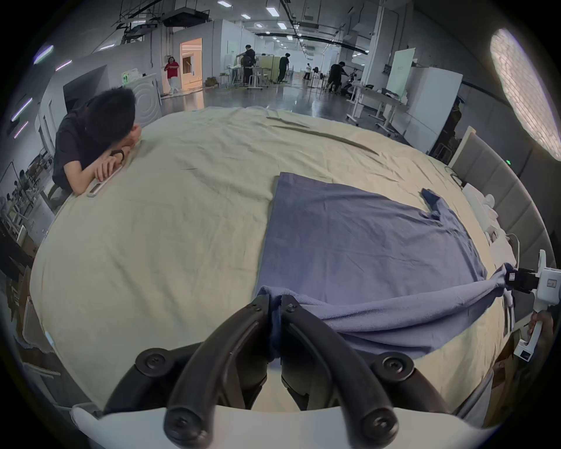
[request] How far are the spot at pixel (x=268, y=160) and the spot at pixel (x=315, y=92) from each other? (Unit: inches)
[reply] 223.1 in.
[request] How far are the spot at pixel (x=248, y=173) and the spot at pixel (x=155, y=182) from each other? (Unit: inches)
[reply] 8.7 in.
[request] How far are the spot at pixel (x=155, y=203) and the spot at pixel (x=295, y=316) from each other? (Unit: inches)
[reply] 13.0 in.
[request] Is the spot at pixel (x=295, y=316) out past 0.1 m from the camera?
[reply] No.
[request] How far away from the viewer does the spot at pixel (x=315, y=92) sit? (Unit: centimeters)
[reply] 413.9 cm.
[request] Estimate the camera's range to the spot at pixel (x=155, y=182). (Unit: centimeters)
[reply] 30.4 cm.
